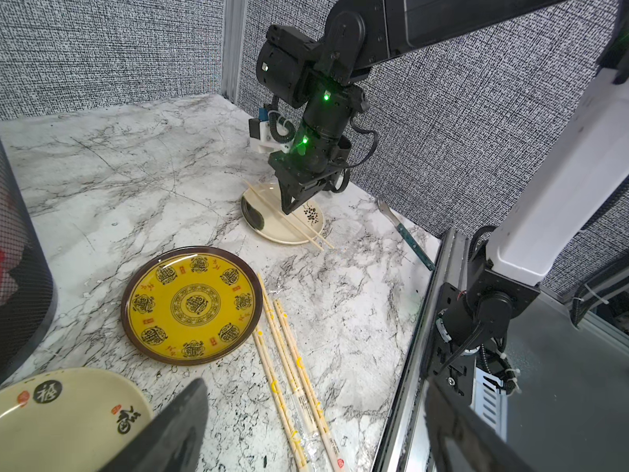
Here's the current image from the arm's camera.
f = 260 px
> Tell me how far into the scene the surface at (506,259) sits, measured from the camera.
Approx. 295 mm
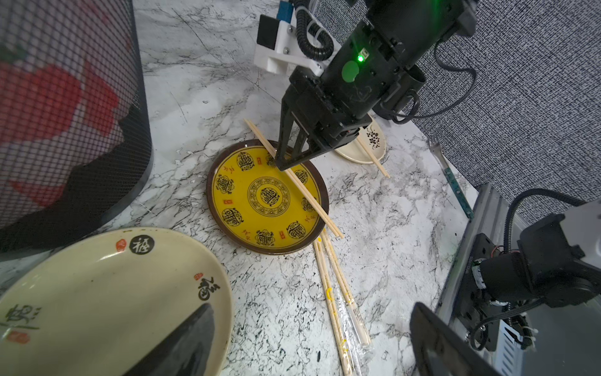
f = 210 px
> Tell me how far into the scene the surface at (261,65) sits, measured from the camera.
Approx. 210 mm
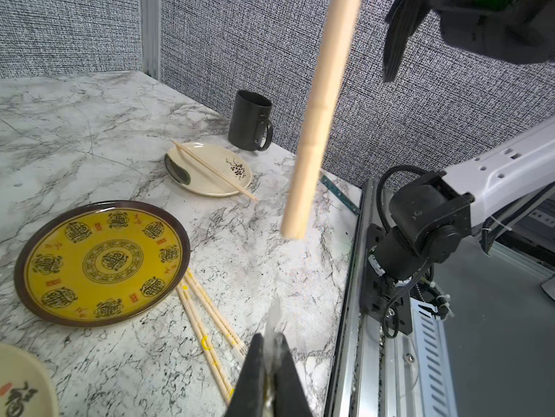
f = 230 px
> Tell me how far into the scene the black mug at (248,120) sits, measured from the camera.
Approx. 481 mm
